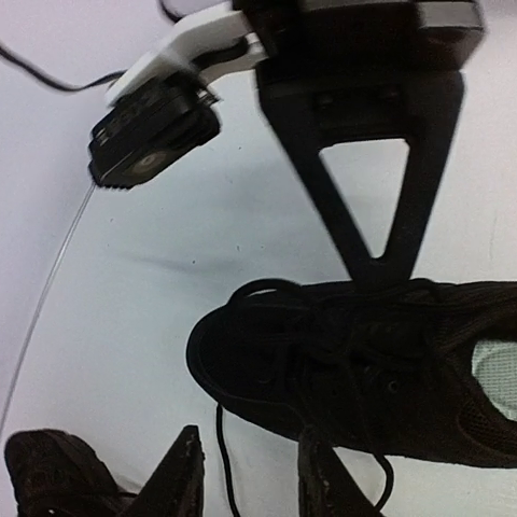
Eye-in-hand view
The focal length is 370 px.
hand lined up w/ the shoe @ (459, 404) to within 4.1 cm? (Y/N)

N.

Along the approach vector, what's the offset from the TCP to the shoe @ (459, 404)? Tell me briefly.

Around 1.1 cm forward.

